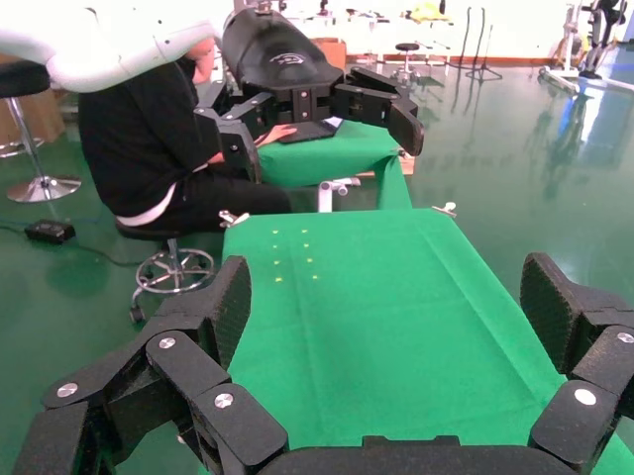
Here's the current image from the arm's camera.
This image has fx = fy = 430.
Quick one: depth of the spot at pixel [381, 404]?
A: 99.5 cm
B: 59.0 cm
B
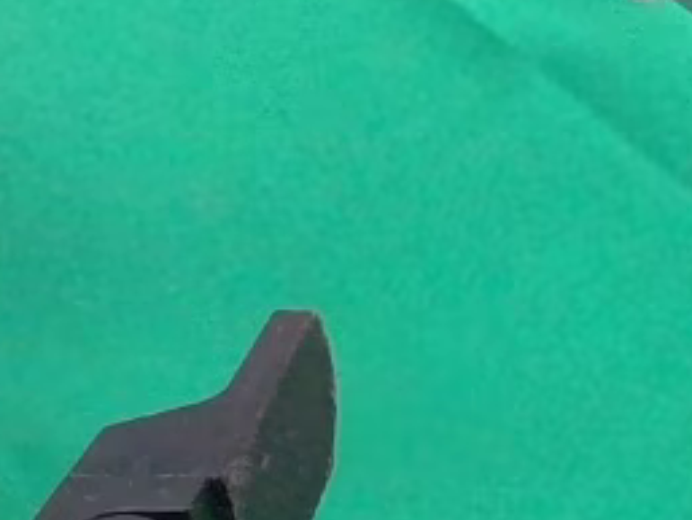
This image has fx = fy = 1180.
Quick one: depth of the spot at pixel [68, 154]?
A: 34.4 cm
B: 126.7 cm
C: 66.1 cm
C
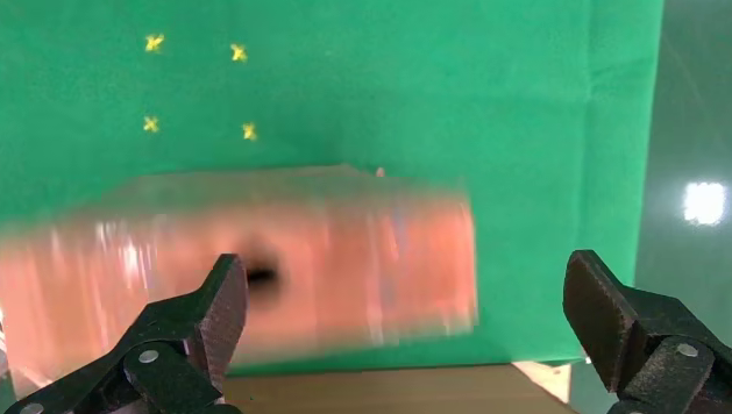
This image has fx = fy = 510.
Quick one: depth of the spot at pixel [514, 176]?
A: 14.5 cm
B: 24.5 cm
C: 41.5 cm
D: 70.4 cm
C
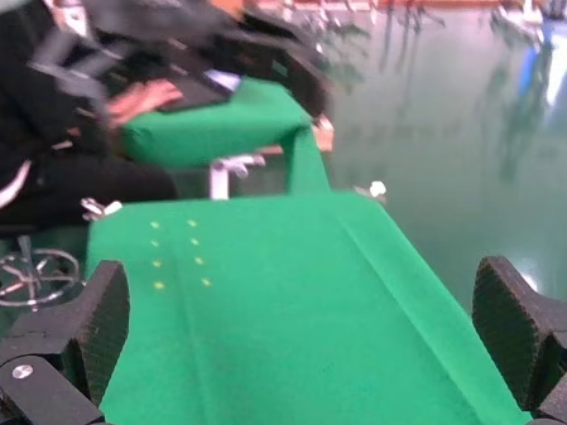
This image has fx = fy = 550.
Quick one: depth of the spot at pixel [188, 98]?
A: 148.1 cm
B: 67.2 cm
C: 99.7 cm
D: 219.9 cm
A
